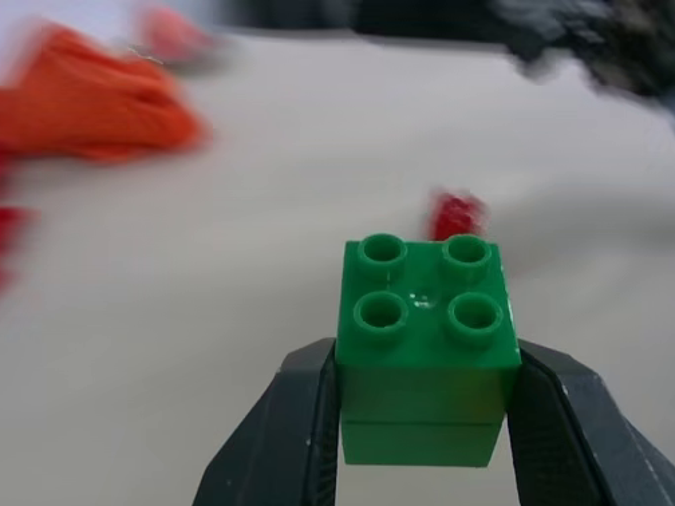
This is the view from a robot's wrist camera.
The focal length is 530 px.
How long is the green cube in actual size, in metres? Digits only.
0.047
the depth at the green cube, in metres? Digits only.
0.091
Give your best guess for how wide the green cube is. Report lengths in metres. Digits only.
0.031
